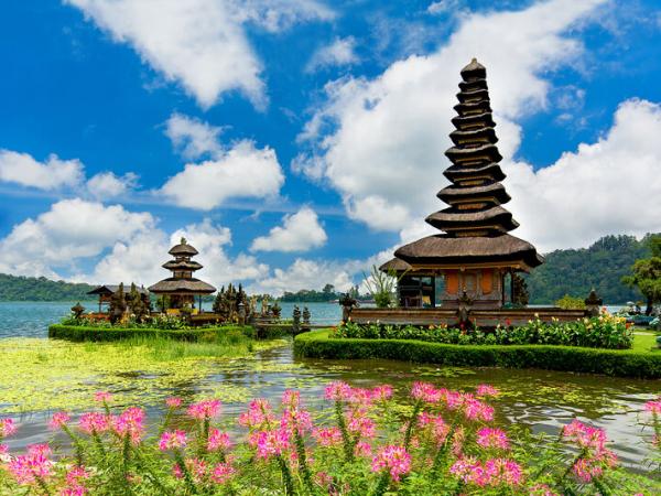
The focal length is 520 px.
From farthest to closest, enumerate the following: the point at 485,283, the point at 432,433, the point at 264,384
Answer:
the point at 485,283
the point at 264,384
the point at 432,433

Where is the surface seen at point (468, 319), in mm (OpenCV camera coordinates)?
(5564, 2860, 20781)

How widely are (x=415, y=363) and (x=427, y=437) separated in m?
15.6

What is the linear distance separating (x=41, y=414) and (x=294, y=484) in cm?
1000

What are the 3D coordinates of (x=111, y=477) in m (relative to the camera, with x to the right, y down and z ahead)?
(-1.42, 1.50, 3.36)

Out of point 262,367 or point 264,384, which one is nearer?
point 264,384

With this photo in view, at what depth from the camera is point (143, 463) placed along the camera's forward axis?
11.4 feet

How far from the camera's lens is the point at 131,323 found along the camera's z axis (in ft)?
106

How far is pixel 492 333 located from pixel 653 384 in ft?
20.8

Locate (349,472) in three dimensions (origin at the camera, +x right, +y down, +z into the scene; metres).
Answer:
(0.13, 1.51, 3.49)

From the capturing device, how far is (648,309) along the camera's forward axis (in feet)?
143

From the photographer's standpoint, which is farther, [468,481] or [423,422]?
[423,422]

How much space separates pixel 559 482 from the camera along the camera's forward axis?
3.45 meters

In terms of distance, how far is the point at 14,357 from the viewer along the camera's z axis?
21.8 metres

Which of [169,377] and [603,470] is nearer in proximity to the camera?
[603,470]

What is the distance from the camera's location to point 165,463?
4.82 metres

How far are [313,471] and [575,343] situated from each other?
642 inches

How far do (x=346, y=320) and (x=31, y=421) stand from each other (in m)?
14.4

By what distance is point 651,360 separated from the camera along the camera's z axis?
48.6 ft

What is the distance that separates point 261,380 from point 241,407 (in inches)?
168

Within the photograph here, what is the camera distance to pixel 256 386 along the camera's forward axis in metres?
14.5

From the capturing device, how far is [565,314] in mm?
19047

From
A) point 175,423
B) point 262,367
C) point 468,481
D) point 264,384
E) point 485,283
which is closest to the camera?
point 468,481
